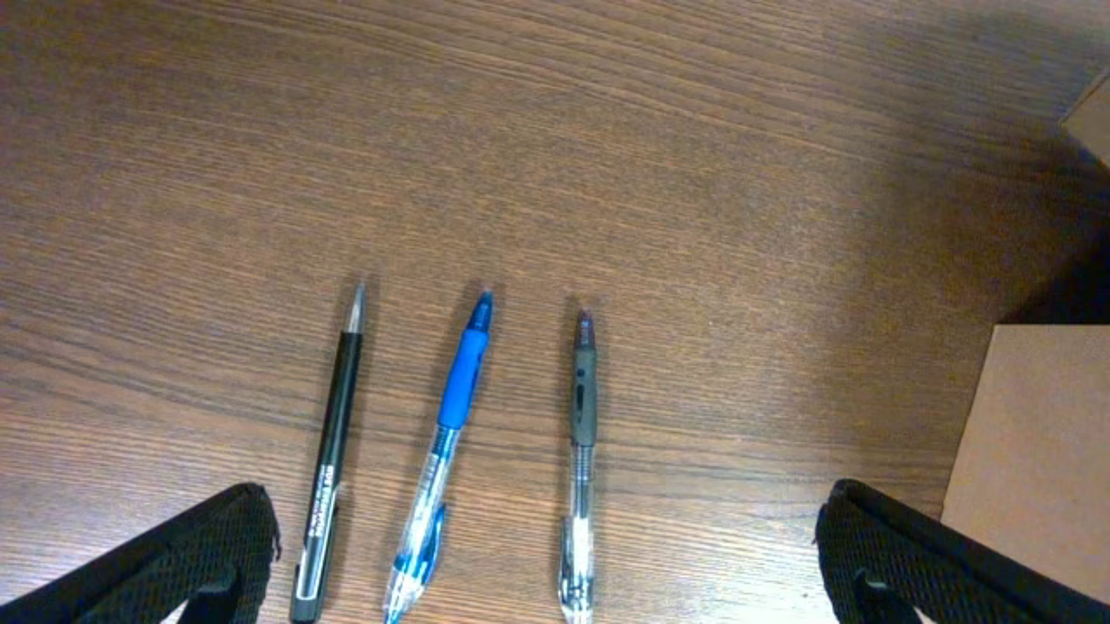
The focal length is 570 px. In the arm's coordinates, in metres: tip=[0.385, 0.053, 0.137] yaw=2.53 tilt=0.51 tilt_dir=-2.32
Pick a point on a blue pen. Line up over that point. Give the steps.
Blue pen: at (418, 552)
Where the gripper would land: (527, 408)
Gap right in the image: about -0.043 m
Gap up in the image: about -0.057 m
Image right, in the arm's axes = (cos(yaw), sin(yaw)) = (cos(2.53), sin(2.53)) = (-0.819, 0.574)
Image up, in the arm's axes = (-sin(yaw), cos(yaw)) = (-0.574, -0.819)
Move = gap right * image right + gap up * image up = -0.043 * (-0.819, 0.574) + (-0.057) * (-0.574, -0.819) = (0.068, 0.022) m
Target = tip + move = (0.385, 0.053) + (0.068, 0.022) = (0.453, 0.075) m
Distance to move = sqrt(0.068^2 + 0.022^2) = 0.071 m
Lined up before the move (within 0.02 m)? 0.071 >= 0.02, so no
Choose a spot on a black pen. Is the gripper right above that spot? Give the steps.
Black pen: at (309, 581)
Where the gripper would land: (527, 408)
Gap right in the image: about -0.086 m
Gap up in the image: about -0.067 m
Image right, in the arm's axes = (cos(yaw), sin(yaw)) = (cos(2.53), sin(2.53)) = (-0.819, 0.574)
Image up, in the arm's axes = (-sin(yaw), cos(yaw)) = (-0.574, -0.819)
Move = gap right * image right + gap up * image up = -0.086 * (-0.819, 0.574) + (-0.067) * (-0.574, -0.819) = (0.109, 0.006) m
Target = tip + move = (0.385, 0.053) + (0.109, 0.006) = (0.494, 0.059) m
Distance to move = sqrt(0.109^2 + 0.006^2) = 0.109 m
Lined up (within 0.02 m)? 0.109 >= 0.02, so no
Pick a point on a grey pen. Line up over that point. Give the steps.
Grey pen: at (576, 569)
Where the gripper would land: (527, 408)
Gap right in the image: about 0.021 m
Gap up in the image: about -0.066 m
Image right, in the arm's axes = (cos(yaw), sin(yaw)) = (cos(2.53), sin(2.53)) = (-0.819, 0.574)
Image up, in the arm's axes = (-sin(yaw), cos(yaw)) = (-0.574, -0.819)
Move = gap right * image right + gap up * image up = 0.021 * (-0.819, 0.574) + (-0.066) * (-0.574, -0.819) = (0.021, 0.066) m
Target = tip + move = (0.385, 0.053) + (0.021, 0.066) = (0.406, 0.119) m
Distance to move = sqrt(0.021^2 + 0.066^2) = 0.069 m
Lined up before the move (within 0.02 m)? 0.069 >= 0.02, so no
